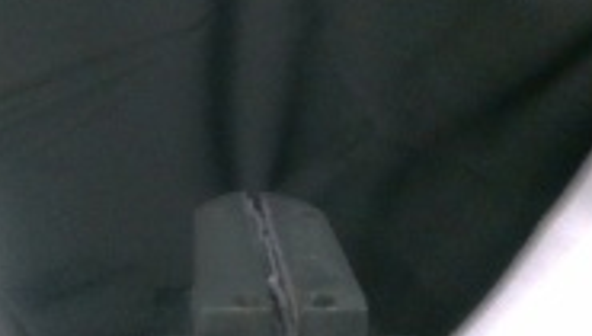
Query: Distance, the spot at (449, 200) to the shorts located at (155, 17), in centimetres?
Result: 7.8 centimetres
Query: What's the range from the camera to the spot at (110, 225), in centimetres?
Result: 12.1 centimetres
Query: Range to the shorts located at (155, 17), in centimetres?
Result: 15.7 centimetres
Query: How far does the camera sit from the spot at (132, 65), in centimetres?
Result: 14.7 centimetres
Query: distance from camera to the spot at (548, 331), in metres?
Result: 0.120 metres
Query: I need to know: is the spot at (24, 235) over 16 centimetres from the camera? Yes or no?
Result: No
